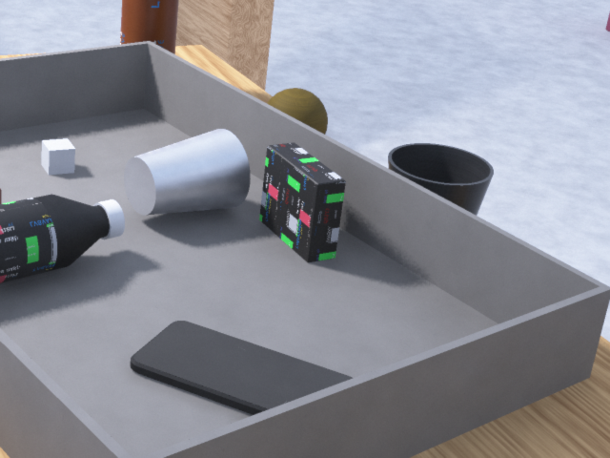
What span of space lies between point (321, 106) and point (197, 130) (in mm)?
127

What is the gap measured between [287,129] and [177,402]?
0.370m

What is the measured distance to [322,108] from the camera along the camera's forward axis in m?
1.176

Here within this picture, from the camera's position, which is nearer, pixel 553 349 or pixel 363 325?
pixel 553 349

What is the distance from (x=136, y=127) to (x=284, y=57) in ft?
7.722

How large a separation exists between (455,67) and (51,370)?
2.968 metres

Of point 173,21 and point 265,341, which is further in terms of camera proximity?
point 173,21

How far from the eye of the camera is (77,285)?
0.903 meters

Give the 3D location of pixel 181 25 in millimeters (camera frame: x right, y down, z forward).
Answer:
(-271, -446, 2599)

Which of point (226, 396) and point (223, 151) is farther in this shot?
point (223, 151)

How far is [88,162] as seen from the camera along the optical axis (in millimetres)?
1115

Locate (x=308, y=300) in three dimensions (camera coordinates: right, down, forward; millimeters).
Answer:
(3, 55, 924)

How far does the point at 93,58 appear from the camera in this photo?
119.5 cm

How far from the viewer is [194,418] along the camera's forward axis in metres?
0.765

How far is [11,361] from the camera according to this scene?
26.81 inches

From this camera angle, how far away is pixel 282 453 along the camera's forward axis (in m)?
0.670

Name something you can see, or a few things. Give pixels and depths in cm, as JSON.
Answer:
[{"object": "phone", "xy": [229, 368], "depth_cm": 80.7}, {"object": "block", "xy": [58, 156], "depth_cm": 107.6}]

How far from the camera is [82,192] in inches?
41.52
